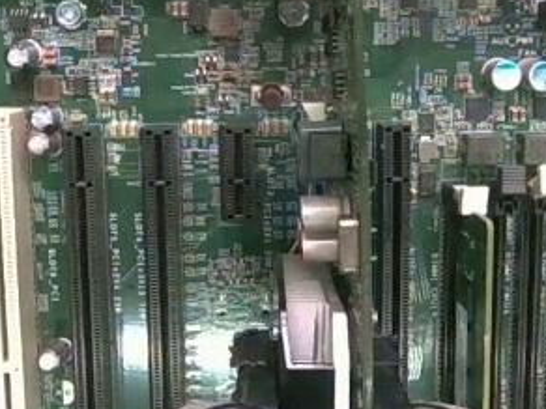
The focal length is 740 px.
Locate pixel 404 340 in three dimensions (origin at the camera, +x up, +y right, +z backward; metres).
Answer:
(-0.037, 0.036, -0.204)

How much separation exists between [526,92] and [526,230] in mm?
38

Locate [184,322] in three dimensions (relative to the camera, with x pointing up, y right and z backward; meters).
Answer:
(-0.032, -0.024, -0.207)

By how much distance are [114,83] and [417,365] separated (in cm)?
11.5

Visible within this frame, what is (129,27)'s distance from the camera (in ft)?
0.63

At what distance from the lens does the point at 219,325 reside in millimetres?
208

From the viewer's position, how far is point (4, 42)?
7.58 inches

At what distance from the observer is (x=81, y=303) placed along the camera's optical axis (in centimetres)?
20.4

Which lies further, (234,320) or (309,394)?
(234,320)

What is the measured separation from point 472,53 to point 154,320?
11.3cm

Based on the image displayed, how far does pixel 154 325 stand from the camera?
0.21 metres

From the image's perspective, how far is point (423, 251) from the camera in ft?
0.67

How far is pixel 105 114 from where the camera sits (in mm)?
196

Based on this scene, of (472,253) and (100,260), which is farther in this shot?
(100,260)

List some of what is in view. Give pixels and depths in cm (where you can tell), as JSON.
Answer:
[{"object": "green motherboard", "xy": [156, 56], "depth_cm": 19.4}, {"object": "gpu", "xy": [316, 325]}]

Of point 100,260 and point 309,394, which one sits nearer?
point 309,394

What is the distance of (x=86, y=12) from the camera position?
0.628 ft

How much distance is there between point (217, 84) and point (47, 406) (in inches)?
3.97
